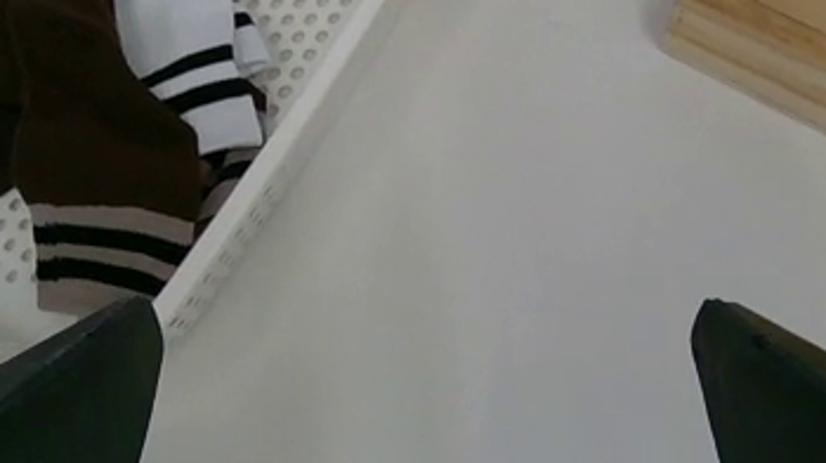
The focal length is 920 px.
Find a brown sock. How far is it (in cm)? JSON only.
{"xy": [107, 171], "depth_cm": 39.4}
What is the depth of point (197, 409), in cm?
41.0
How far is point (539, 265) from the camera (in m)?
0.426
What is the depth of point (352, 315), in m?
0.422
